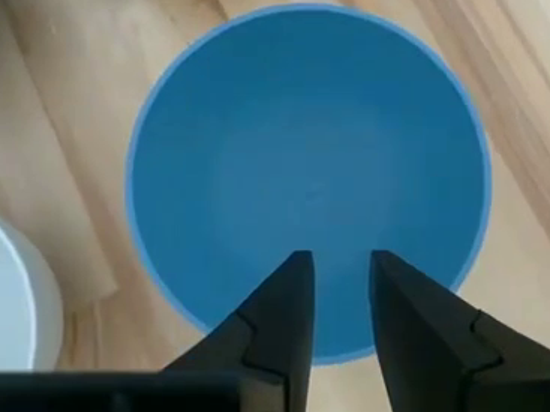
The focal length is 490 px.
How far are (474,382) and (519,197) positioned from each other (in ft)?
0.865

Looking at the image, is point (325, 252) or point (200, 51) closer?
point (200, 51)

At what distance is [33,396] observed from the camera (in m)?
0.037

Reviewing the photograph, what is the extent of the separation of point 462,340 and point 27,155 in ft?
1.084

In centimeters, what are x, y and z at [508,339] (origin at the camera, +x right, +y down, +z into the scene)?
(3.2, 1.8, 6.6)

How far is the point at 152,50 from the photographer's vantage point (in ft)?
1.087

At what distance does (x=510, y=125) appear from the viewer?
0.296 meters

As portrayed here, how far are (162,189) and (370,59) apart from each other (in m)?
0.113

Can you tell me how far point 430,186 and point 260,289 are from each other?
163 mm

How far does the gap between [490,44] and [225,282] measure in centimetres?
22.7

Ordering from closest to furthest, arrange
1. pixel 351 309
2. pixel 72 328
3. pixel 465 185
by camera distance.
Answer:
pixel 465 185 → pixel 351 309 → pixel 72 328

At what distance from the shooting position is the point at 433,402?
0.238 ft

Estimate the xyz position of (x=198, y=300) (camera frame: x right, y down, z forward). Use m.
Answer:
(-0.032, 0.040, 0.210)

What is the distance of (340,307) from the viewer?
23.0 cm

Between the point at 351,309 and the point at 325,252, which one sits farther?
the point at 325,252

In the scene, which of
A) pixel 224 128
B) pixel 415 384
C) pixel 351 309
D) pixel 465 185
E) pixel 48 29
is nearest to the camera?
pixel 415 384

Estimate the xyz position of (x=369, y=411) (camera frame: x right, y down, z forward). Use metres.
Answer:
(0.055, 0.120, 0.285)

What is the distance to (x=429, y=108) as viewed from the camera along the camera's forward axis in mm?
214

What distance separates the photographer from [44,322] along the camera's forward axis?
0.249m

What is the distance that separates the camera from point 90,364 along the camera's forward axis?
1.014 ft

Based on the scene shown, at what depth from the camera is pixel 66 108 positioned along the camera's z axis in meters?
0.332
